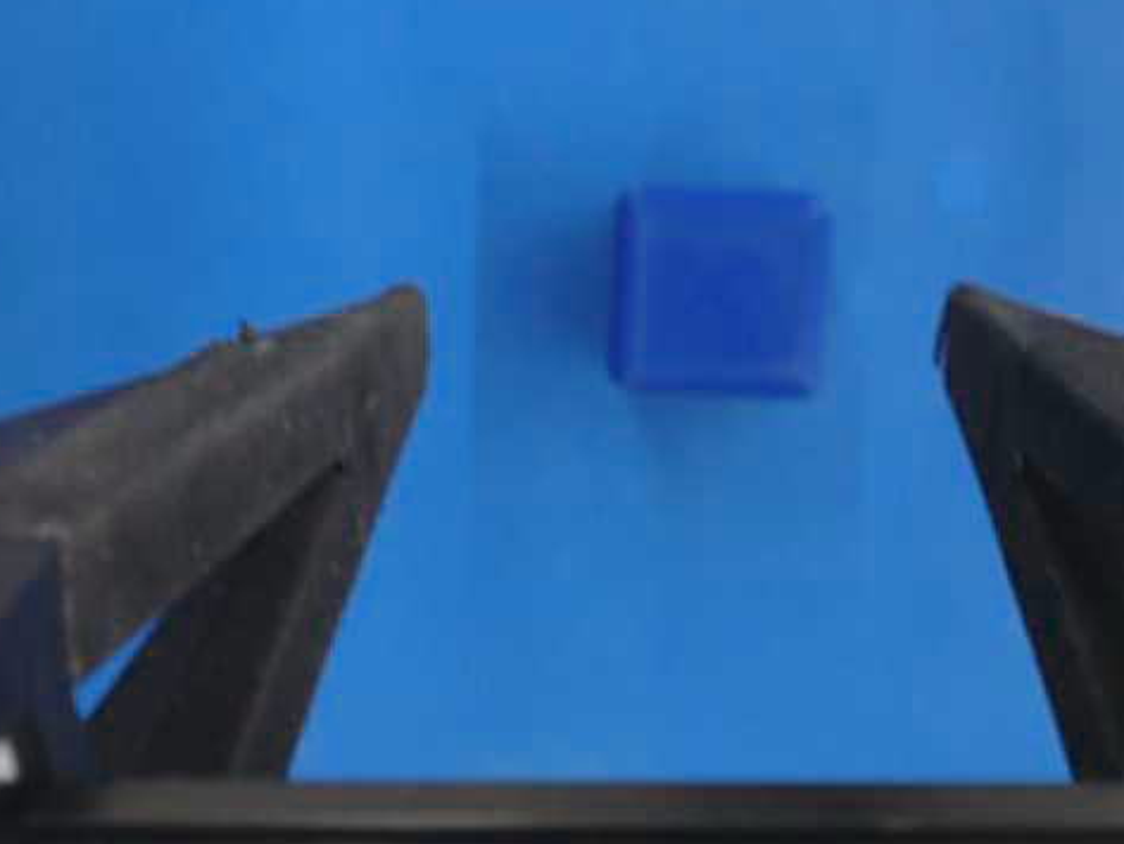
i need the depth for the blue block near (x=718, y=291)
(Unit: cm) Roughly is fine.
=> about 27 cm
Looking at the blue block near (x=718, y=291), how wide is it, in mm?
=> about 39 mm
